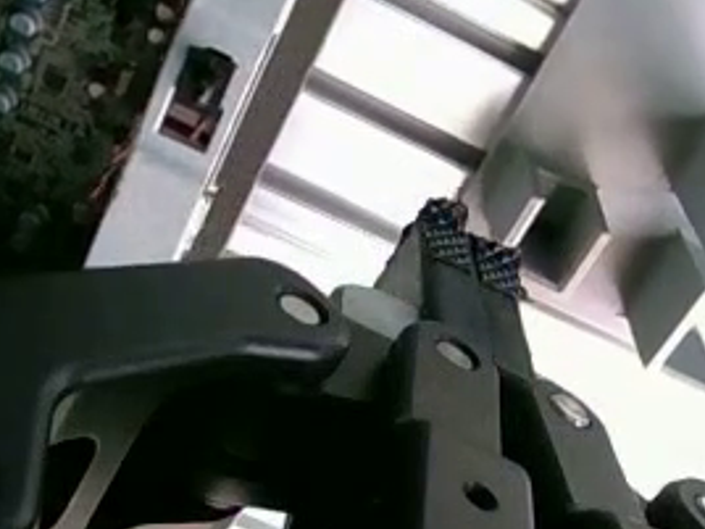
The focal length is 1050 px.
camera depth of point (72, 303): 9.7 cm
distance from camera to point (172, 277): 10.8 cm
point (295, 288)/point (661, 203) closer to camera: point (295, 288)
